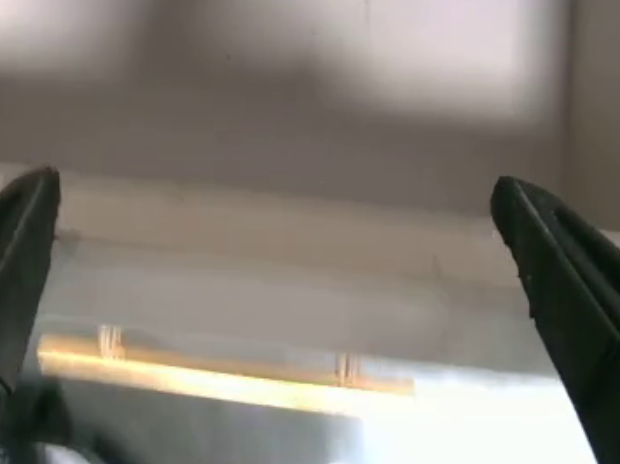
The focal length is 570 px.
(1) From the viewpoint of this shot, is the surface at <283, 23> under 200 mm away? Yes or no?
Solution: no
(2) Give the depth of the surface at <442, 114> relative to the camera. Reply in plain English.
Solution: Roughly 298 mm from the viewpoint.
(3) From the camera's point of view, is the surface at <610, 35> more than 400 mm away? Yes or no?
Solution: no
